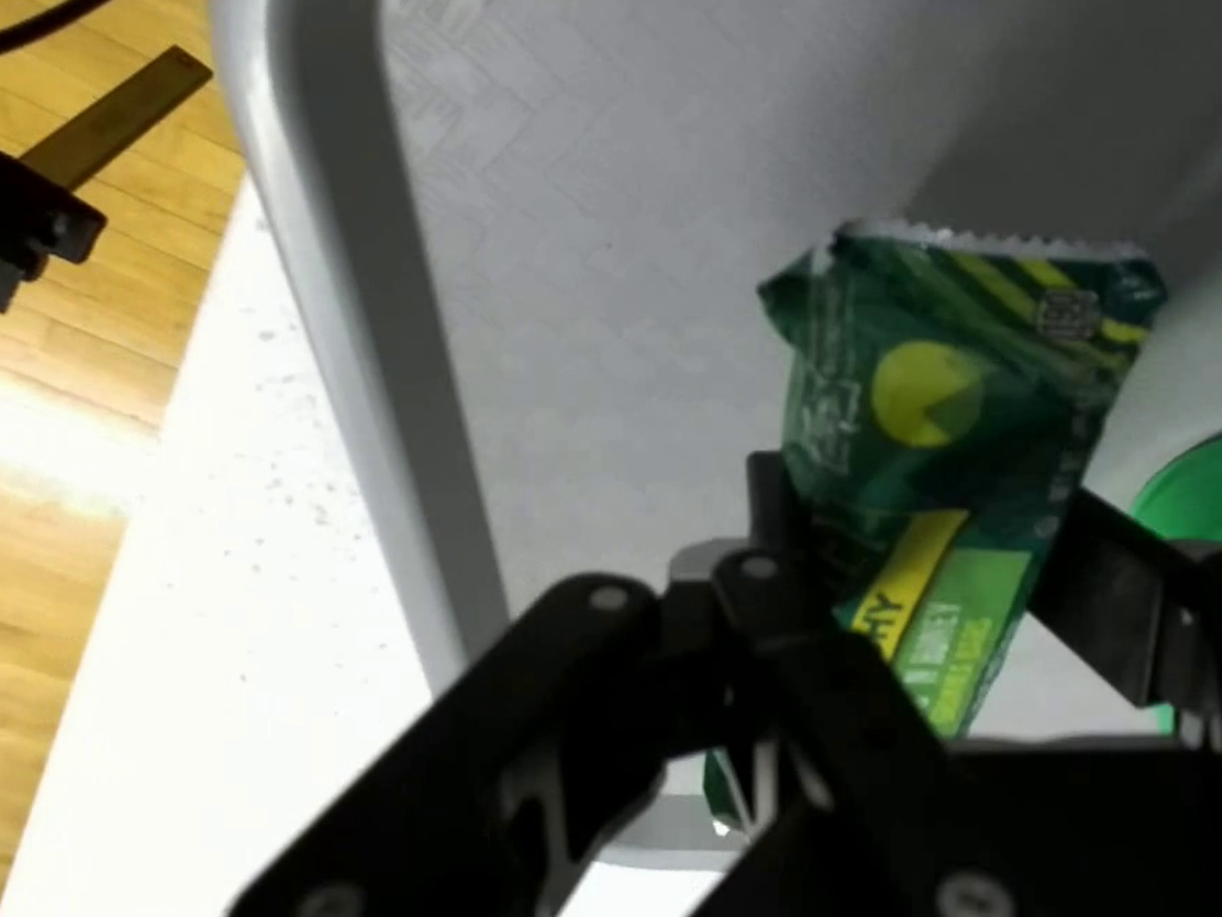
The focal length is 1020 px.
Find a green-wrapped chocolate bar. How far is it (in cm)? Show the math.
Location: (963, 335)
Endpoints: (791, 379), (1066, 503)
Apparent span = sqrt((1066 - 791)^2 + (503 - 379)^2) = 302 px
Actual span ≈ 4.1 cm
Distance from the camera = focal length * actual span / apparent span = 1020 * 4.1 / 302 = 13.8 cm
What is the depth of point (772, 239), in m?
0.190
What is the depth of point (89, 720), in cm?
30.7
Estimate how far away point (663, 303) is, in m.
0.201
